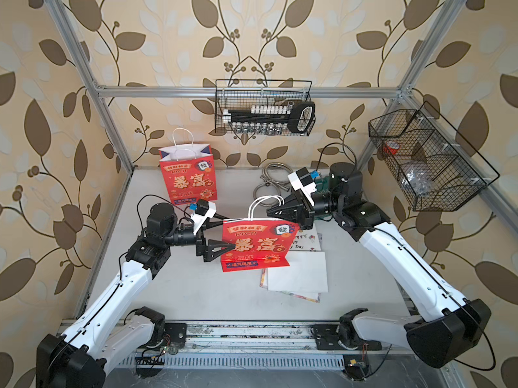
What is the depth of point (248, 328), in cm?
77.6
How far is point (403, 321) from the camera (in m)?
0.508
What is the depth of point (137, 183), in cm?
121.9
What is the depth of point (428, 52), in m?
0.804
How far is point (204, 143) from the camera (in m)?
0.949
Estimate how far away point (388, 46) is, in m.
0.826
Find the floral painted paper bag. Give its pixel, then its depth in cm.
(315, 296), 83.2 cm
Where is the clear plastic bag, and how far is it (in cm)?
(417, 180), 71.3 cm
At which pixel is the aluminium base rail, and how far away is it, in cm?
(214, 345), 74.0 cm
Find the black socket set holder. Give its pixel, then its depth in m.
(299, 117), 0.852 m
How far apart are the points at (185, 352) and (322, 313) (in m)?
0.468
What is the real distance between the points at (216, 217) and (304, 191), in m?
0.261
